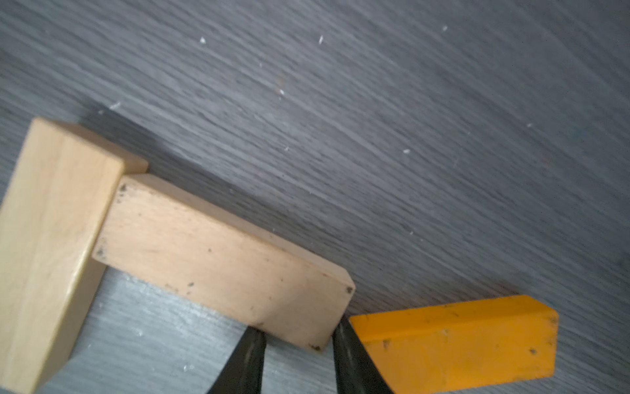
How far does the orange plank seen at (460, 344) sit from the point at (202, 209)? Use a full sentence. The distance of the point at (202, 209) from the orange plank seen at (460, 344) is about 115 mm.
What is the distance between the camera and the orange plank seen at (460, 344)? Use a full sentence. The camera sees the orange plank seen at (460, 344) at a depth of 91 mm.
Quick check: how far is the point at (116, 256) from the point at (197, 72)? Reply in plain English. Straight-line distance, the point at (116, 256) to the point at (197, 72): 67 mm.
